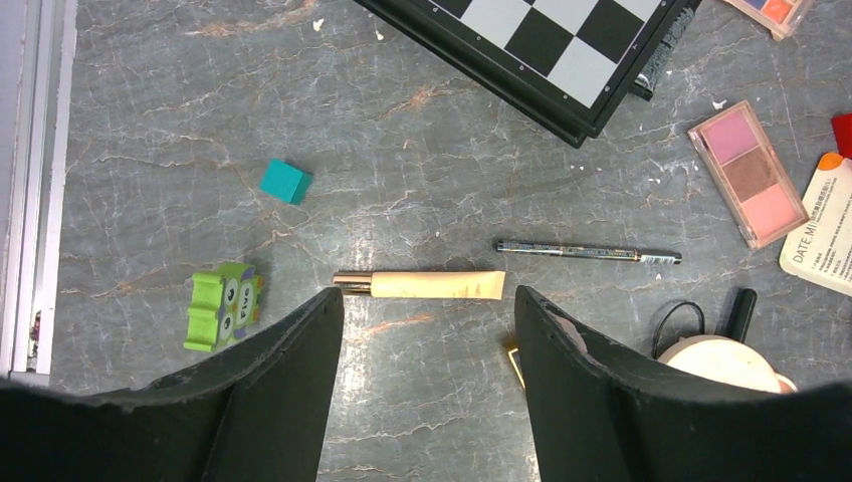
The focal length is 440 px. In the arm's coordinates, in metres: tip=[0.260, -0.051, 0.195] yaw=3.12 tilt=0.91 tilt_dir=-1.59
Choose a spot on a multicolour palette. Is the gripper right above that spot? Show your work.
Multicolour palette: at (782, 24)
Spot straight below the gripper: (429, 272)
Gap right in the image ≈ 0.270 m
Gap up in the image ≈ 0.188 m
Image right, in the arm's axes = (cos(yaw), sin(yaw)) = (cos(3.12), sin(3.12)) = (-1.000, 0.022)
Image up, in the arm's axes = (-sin(yaw), cos(yaw)) = (-0.022, -1.000)
Move = gap right × image right + gap up × image up = 0.270 × (-1.000, 0.022) + 0.188 × (-0.022, -1.000) = (-0.274, -0.182) m
Target = tip + move = (0.260, -0.051) + (-0.274, -0.182) = (-0.014, -0.233) m
Distance to move = √((-0.274)² + (-0.182)²) = 0.329 m
Lined up (within 0.02 m)? 0.329 ≥ 0.02, so no
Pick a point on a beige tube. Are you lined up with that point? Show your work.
Beige tube: at (477, 285)
Spot straight below the gripper: (429, 272)
Gap right in the image ≈ 0.036 m
Gap up in the image ≈ -0.009 m
Image right, in the arm's axes = (cos(yaw), sin(yaw)) = (cos(3.12), sin(3.12)) = (-1.000, 0.022)
Image up, in the arm's axes = (-sin(yaw), cos(yaw)) = (-0.022, -1.000)
Move = gap right × image right + gap up × image up = 0.036 × (-1.000, 0.022) + (-0.009) × (-0.022, -1.000) = (-0.036, 0.010) m
Target = tip + move = (0.260, -0.051) + (-0.036, 0.010) = (0.224, -0.041) m
Distance to move = √((-0.036)² + 0.010²) = 0.037 m
Lined up (within 0.02 m)? 0.037 ≥ 0.02, so no
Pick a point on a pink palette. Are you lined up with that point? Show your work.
Pink palette: at (728, 140)
Spot straight below the gripper: (429, 272)
Gap right in the image ≈ 0.228 m
Gap up in the image ≈ 0.099 m
Image right, in the arm's axes = (cos(yaw), sin(yaw)) = (cos(3.12), sin(3.12)) = (-1.000, 0.022)
Image up, in the arm's axes = (-sin(yaw), cos(yaw)) = (-0.022, -1.000)
Move = gap right × image right + gap up × image up = 0.228 × (-1.000, 0.022) + 0.099 × (-0.022, -1.000) = (-0.230, -0.094) m
Target = tip + move = (0.260, -0.051) + (-0.230, -0.094) = (0.030, -0.145) m
Distance to move = √((-0.230)² + (-0.094)²) = 0.248 m
Lined up (within 0.02 m)? 0.248 ≥ 0.02, so no
